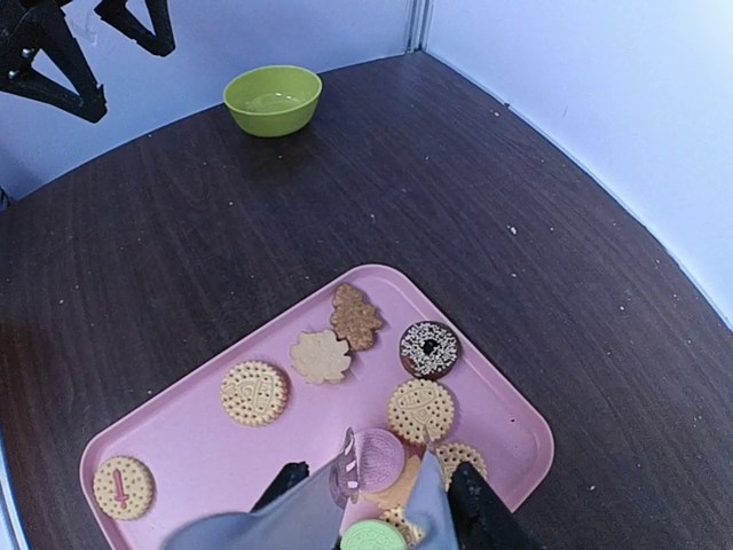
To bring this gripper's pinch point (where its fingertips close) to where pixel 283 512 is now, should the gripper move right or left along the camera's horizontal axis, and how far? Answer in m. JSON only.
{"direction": "left", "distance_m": 0.020}

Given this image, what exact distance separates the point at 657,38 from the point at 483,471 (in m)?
0.466

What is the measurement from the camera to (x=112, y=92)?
1.300 feet

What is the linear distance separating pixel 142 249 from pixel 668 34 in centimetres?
59.3

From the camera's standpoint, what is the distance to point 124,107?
1.388ft

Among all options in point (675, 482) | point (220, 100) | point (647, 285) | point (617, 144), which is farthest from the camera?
point (220, 100)

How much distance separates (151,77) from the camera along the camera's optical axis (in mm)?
418

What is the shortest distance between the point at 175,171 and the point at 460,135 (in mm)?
341

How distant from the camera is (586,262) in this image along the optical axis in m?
0.359

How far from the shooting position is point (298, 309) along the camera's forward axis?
29.6cm

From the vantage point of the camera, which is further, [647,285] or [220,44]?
[220,44]

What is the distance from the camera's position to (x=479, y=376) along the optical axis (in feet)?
0.929

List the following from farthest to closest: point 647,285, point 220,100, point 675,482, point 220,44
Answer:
point 220,100, point 220,44, point 647,285, point 675,482

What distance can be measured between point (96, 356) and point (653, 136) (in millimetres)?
618

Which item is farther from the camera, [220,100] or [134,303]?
[220,100]

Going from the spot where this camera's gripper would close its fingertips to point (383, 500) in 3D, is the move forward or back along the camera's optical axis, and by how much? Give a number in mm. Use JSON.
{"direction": "forward", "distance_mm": 133}

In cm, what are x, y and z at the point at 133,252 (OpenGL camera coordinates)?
(-22.9, 1.8, -32.4)

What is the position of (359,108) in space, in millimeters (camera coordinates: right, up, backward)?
(-17, 210, -470)

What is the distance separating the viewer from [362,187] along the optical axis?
1.273ft

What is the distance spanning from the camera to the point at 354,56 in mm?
585

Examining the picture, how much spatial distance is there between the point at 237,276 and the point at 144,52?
0.343 metres

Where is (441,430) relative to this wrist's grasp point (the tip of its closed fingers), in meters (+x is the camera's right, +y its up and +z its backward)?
(0.046, -0.054, -0.158)

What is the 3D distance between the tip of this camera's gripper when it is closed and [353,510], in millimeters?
168

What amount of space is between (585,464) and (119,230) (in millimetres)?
476

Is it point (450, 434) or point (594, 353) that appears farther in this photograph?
point (594, 353)

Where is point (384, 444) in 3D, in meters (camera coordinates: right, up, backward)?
(0.008, -0.114, -0.240)

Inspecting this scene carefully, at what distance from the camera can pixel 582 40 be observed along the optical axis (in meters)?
0.378
